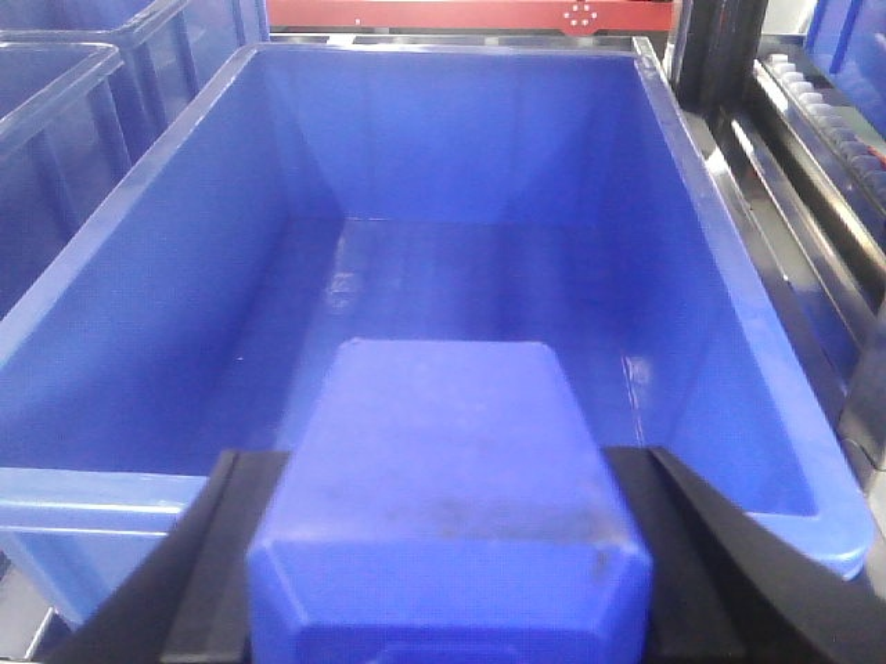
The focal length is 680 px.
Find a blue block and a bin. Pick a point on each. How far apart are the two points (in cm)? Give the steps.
Blue block: at (447, 522), depth ≈ 6.9 cm
Bin: at (374, 192), depth ≈ 66.4 cm
Difference in the image plane ≈ 15.1 cm
Depth difference = 66.4 - 6.9 = 59.5 cm
Distance = √(difference in the image plane² + depth difference²) = √(15.1² + 59.5²) = 61.4 cm
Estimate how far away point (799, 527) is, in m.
0.234
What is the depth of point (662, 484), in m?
0.099
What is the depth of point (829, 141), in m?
0.818
